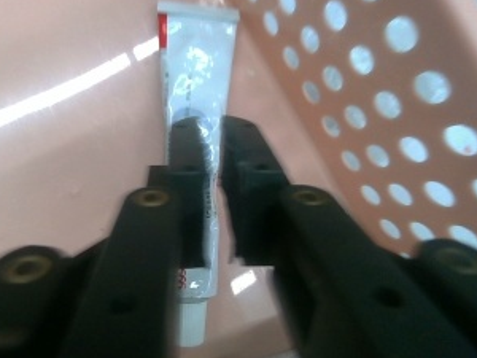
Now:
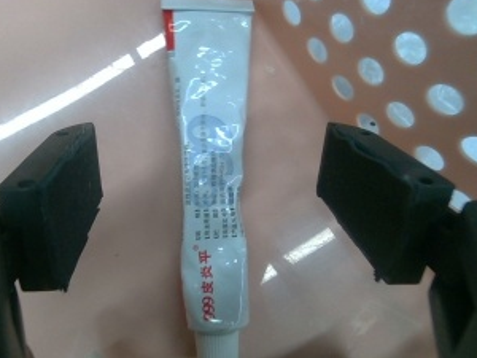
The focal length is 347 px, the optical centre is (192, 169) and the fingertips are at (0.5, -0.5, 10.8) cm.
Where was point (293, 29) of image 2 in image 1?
[271, 38]
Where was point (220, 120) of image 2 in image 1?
[202, 113]
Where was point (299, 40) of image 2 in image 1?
[276, 48]
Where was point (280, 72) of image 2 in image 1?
[260, 76]
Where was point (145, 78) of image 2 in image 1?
[138, 73]
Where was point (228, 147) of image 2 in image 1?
[207, 137]
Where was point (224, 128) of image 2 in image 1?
[206, 120]
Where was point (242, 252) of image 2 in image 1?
[214, 230]
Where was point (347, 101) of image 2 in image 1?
[314, 104]
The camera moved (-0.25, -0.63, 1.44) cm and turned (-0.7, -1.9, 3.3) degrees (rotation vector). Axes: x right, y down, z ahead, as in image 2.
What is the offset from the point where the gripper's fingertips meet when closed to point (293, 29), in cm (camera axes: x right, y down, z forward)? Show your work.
In image 1: (271, 38)
Lens distortion: small
Corrected for the turn = (271, 38) rotated by (0.7, 1.9, -3.3) degrees = (276, 27)
Disparity in x = 276 - 293 = -17 px
Pixels from centre = 276 - 192 = 84 px
Depth = (focal length * move right - pixels from centre * move ahead) / disparity = (347 * (-0.25) - 84 * 1.44) / (-17) = (-86.75 - 120.96) / (-17) = -207.71 / (-17) = 12.2 cm
Right of the camera = (x - centre x) * depth / focal length = (293 - 192) * 12.2 / 347 = 3.6 cm
Down from the camera = (y - centre y) * depth / focal length = (29 - 169) * 12.2 / 347 = -4.9 cm
Offset = (right, down, depth) - fingertips = (3.6, -4.9, 12.2) - (0.5, -0.5, 10.8) = (3.1, -4.4, 1.4) cm
Is that point where the fingertips would close? no
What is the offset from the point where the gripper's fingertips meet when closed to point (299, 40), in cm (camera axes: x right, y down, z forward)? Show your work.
In image 1: (276, 48)
Lens distortion: small
Corrected for the turn = (276, 48) rotated by (0.7, 1.9, -3.3) degrees = (281, 37)
Disparity in x = 281 - 299 = -18 px
Pixels from centre = 281 - 192 = 89 px
Depth = (focal length * move right - pixels from centre * move ahead) / disparity = (347 * (-0.25) - 89 * 1.44) / (-18) = (-86.75 - 128.16) / (-18) = -214.91 / (-18) = 11.9 cm
Right of the camera = (x - centre x) * depth / focal length = (299 - 192) * 11.9 / 347 = 3.7 cm
Down from the camera = (y - centre y) * depth / focal length = (40 - 169) * 11.9 / 347 = -4.4 cm
Offset = (right, down, depth) - fingertips = (3.7, -4.4, 11.9) - (0.5, -0.5, 10.8) = (3.2, -3.9, 1.1) cm
Is that point where the fingertips would close? no
